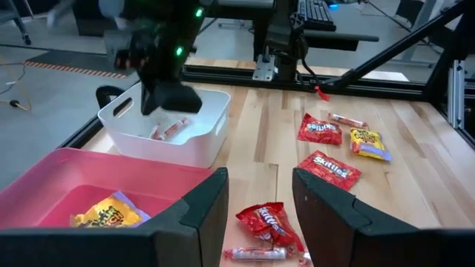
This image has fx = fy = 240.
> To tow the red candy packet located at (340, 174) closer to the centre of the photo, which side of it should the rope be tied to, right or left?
left
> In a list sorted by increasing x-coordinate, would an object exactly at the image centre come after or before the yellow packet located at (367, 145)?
before
